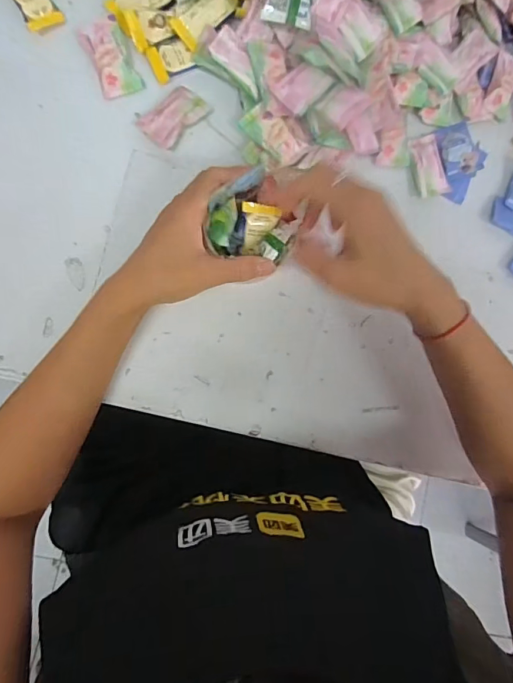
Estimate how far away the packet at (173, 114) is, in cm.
39.2
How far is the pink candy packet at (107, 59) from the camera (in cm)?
38.7
